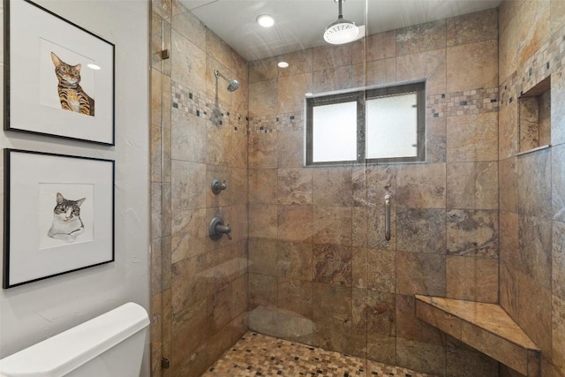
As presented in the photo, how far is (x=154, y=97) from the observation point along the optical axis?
4.67ft

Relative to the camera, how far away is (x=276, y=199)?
5.84ft

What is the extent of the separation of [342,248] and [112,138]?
140cm

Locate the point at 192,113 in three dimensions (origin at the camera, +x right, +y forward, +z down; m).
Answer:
(-0.54, 1.59, -0.45)

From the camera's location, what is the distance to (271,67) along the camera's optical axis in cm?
172

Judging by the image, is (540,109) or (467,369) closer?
(540,109)

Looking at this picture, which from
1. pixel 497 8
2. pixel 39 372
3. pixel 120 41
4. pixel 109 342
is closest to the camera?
pixel 39 372

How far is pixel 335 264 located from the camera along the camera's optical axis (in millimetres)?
1749

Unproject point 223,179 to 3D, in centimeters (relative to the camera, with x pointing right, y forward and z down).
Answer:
(-37, 170, -6)

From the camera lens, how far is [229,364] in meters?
1.69

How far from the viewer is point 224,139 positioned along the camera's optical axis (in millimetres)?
1704

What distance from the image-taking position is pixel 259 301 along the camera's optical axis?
1.82m

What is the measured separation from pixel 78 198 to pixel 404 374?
80.5 inches

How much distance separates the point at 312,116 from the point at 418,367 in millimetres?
1737

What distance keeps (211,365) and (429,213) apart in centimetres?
167

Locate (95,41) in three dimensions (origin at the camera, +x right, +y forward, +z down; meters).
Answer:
(-0.78, 1.12, -0.61)

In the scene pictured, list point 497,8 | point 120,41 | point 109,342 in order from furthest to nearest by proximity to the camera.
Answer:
point 497,8 → point 120,41 → point 109,342

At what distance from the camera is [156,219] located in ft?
4.74

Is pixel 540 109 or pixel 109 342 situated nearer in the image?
pixel 109 342

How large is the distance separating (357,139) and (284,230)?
2.44ft

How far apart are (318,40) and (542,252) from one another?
1.59m

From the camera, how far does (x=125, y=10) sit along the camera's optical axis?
1.27 meters

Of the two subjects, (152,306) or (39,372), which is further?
(152,306)
